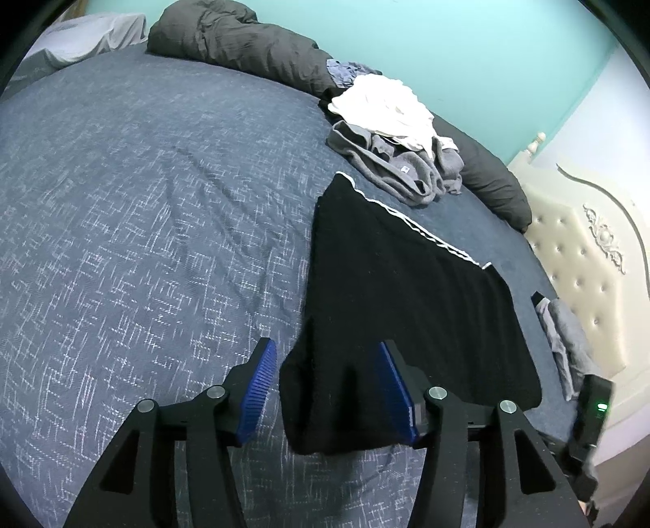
The point at 367,327 lies at roughly 7.6 inches from the camera.
The point at 251,334 is at a depth of 6.7 inches.
Relative to the camera, the point at 226,396 sits at a depth of 2.8 inches.
The depth of the point at 471,265 is 16.0 inches.
The Euclidean distance from the point at 226,396 to the point at 471,265 measures 17.8 inches.
Looking through the camera, the point at 401,458 is about 6.4 inches away.
The straight-line distance between the point at 206,287 and the point at 251,334 is 1.9 inches.
In this image, the depth of the point at 353,382 is roughly 6.3 inches.
